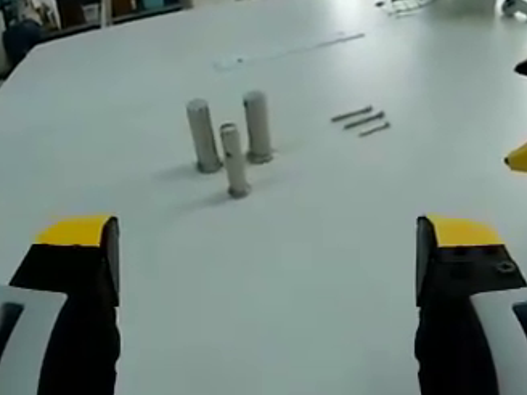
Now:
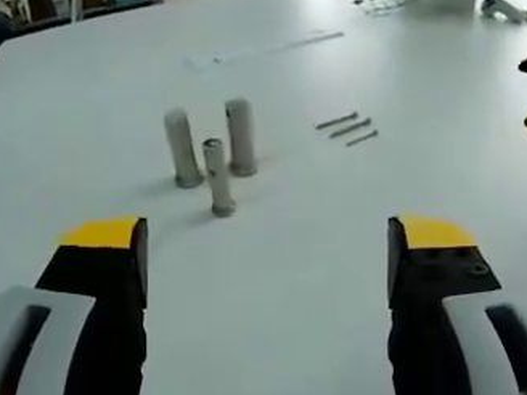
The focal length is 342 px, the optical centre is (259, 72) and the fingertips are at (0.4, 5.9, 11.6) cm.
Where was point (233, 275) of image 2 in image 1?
[245, 250]
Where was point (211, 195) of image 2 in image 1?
[227, 178]
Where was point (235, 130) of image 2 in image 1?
[252, 120]
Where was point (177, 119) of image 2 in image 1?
[198, 109]
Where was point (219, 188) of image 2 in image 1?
[235, 173]
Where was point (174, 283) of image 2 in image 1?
[190, 264]
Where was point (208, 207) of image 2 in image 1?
[224, 190]
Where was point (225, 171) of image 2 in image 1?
[242, 158]
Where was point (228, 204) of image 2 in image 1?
[244, 188]
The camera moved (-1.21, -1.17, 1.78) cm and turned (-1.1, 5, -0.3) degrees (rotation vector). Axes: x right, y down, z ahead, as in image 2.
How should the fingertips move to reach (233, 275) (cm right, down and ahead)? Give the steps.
In image 1: (245, 250)
Lens distortion: too large to triangulate
Depth ≈ 18.6 cm
Right of the camera ≈ -1.6 cm
Down from the camera ≈ 12.7 cm
From the fingertips = (right, down, depth) - fingertips = (-1.6, 12.7, 18.6) - (0.4, 5.9, 11.6) = (-2.0, 6.8, 7.0) cm
Would the fingertips close on that exact spot? no
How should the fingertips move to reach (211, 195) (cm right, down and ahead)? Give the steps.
In image 1: (227, 178)
Lens distortion: too large to triangulate
Depth ≈ 25.8 cm
Right of the camera ≈ -3.9 cm
Down from the camera ≈ 9.8 cm
From the fingertips = (right, down, depth) - fingertips = (-3.9, 9.8, 25.8) - (0.4, 5.9, 11.6) = (-4.3, 3.9, 14.2) cm
Would the fingertips close on that exact spot? no
